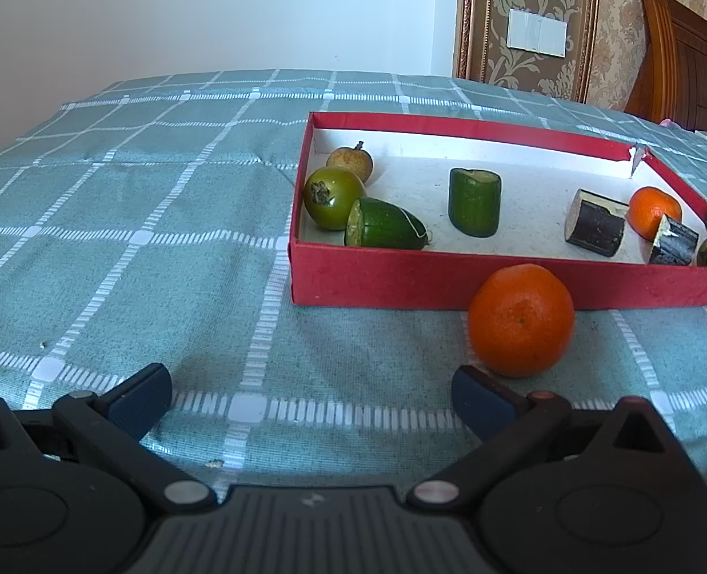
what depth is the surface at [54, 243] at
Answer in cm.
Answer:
The surface at [54, 243] sits about 21.4 centimeters away.
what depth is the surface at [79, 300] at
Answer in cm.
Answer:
The surface at [79, 300] sits about 17.8 centimeters away.
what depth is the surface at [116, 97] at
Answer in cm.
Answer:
The surface at [116, 97] sits about 46.7 centimeters away.
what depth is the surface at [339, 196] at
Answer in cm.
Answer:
The surface at [339, 196] sits about 21.4 centimeters away.
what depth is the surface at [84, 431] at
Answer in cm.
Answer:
The surface at [84, 431] sits about 7.1 centimeters away.
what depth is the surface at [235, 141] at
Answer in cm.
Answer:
The surface at [235, 141] sits about 34.1 centimeters away.
